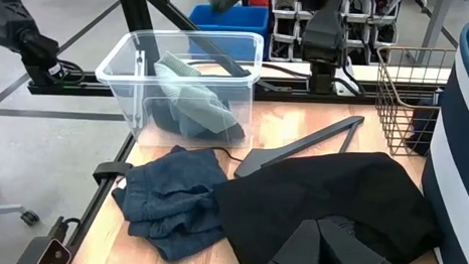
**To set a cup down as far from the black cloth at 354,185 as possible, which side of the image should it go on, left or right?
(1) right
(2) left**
(2)

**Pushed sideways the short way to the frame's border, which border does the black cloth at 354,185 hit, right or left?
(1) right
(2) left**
(1)

